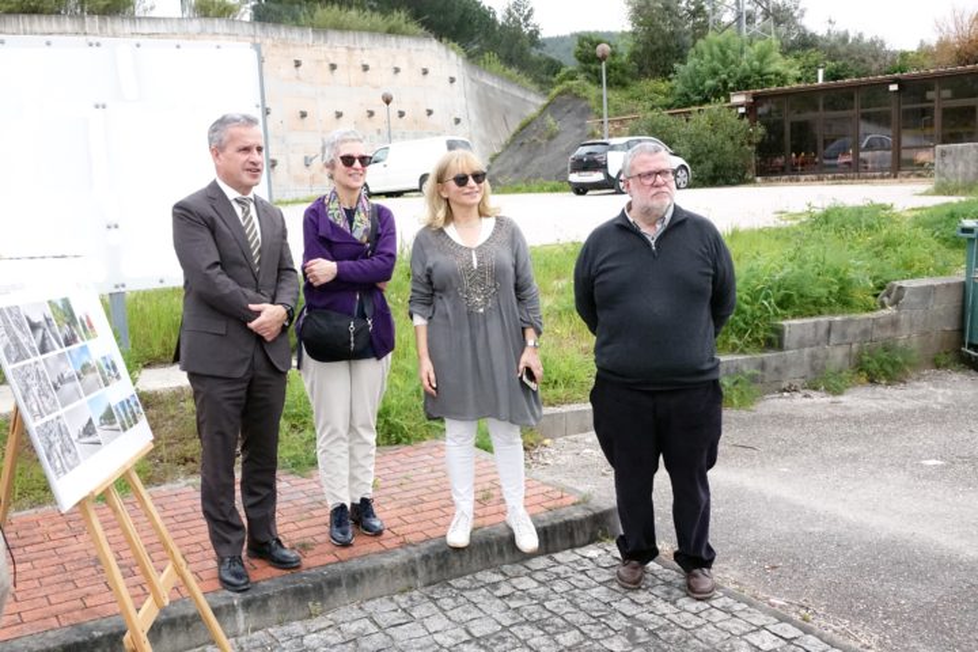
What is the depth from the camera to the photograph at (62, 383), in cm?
246.5
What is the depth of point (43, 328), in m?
2.445
